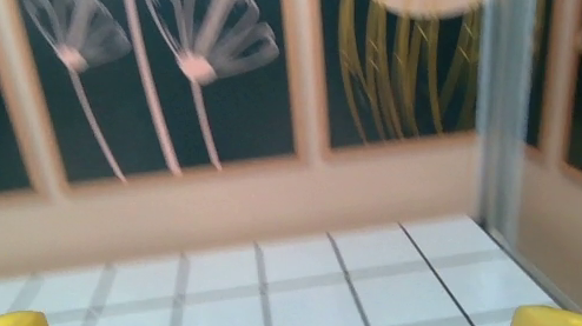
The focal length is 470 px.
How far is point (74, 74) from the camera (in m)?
0.567
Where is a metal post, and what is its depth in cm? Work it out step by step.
Position in the image: (504, 52)
Opposite edges: (481, 61), (531, 64)
Apparent size = √((531 - 481)² + (64 - 61)²) = 50 px
Physical size ≈ 6.0 cm
Distance from the camera = focal length · physical size / apparent size = 470 · 6.0 / 50 = 56.4 cm
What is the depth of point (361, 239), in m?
0.623
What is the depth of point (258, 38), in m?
0.572
